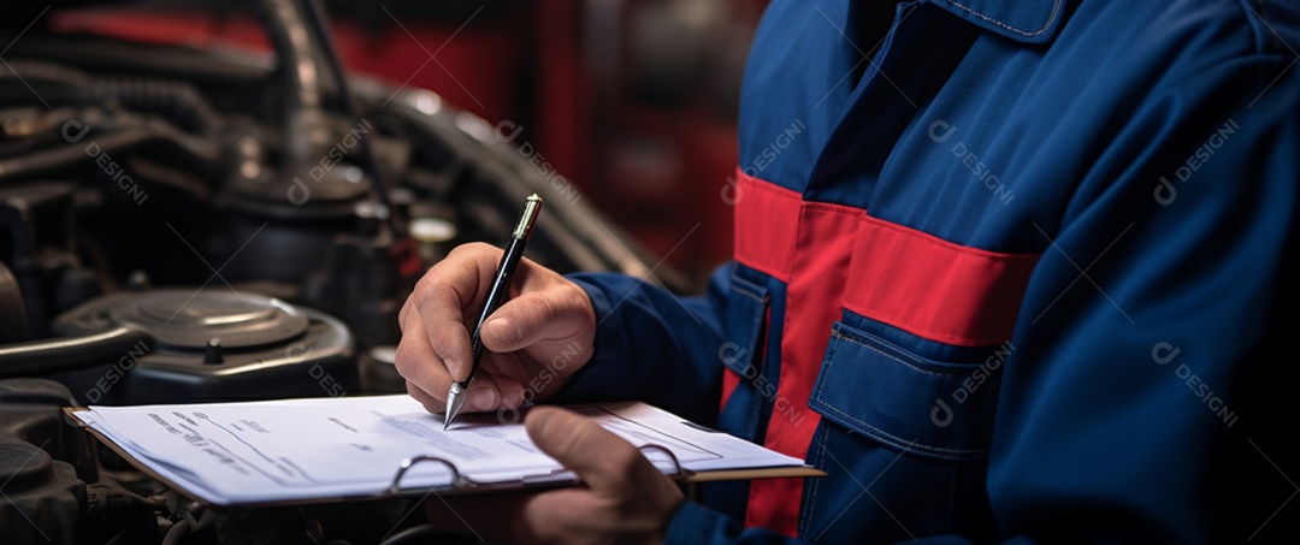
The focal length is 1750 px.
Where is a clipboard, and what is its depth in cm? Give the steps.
Pixel: (454, 475)
Endpoints: (64, 413), (823, 475)
Size in the image = √((823 - 64)² + (475 - 413)²) = 762 px
True size ≈ 33.9 cm
Distance from the camera = focal length · true size / size in the image = 1750 · 33.9 / 762 = 77.9 cm
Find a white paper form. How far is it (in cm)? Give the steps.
Pixel: (371, 448)
Endpoints: (80, 416), (792, 458)
Size in the image = √((792 - 80)² + (458 - 416)²) = 713 px
True size ≈ 33.6 cm
Distance from the camera = focal length · true size / size in the image = 1750 · 33.6 / 713 = 82.5 cm
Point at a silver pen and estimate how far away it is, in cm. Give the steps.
Pixel: (494, 300)
Endpoints: (444, 427), (536, 195)
Size in the image = √((536 - 444)² + (427 - 195)²) = 250 px
True size ≈ 12.9 cm
Distance from the camera = focal length · true size / size in the image = 1750 · 12.9 / 250 = 90.3 cm
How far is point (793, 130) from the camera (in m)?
1.021
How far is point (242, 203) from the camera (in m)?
1.219
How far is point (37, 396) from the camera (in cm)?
88.7
